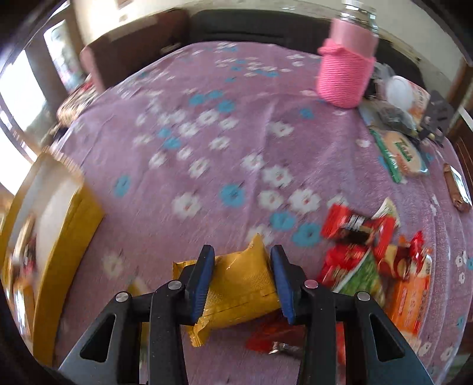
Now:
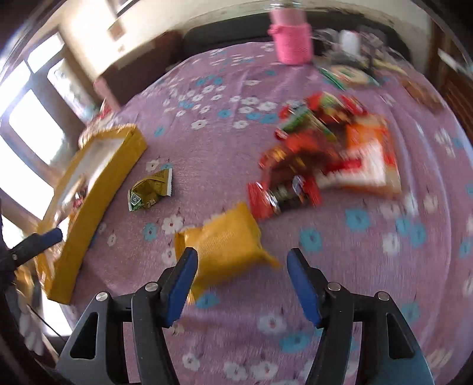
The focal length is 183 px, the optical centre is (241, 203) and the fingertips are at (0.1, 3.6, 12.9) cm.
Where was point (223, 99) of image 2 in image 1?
[231, 152]
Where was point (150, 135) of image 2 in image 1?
[109, 188]
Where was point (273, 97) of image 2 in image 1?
[315, 180]
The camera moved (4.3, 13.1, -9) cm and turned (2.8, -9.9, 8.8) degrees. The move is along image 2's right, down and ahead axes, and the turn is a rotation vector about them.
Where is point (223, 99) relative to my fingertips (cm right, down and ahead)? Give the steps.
Same point in image 1: (231, 152)
Lens distortion: too large to triangulate
Depth ~ 26.3 cm
Right of the camera ~ -3.0 cm
Down from the camera ~ -17.1 cm
Offset = (right, down, depth) - fingertips = (-3.0, -17.1, 26.3) - (0.1, 3.6, 12.9) = (-3.1, -20.7, 13.4) cm
Between the fingers? no
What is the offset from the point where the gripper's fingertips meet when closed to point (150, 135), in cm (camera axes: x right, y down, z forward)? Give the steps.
Same point in image 1: (109, 188)
Lens distortion: too large to triangulate
Depth ~ 27.0 cm
Right of the camera ~ -15.5 cm
Down from the camera ~ -11.7 cm
Offset = (right, down, depth) - fingertips = (-15.5, -11.7, 27.0) - (0.1, 3.6, 12.9) = (-15.6, -15.3, 14.1) cm
Between the fingers? no
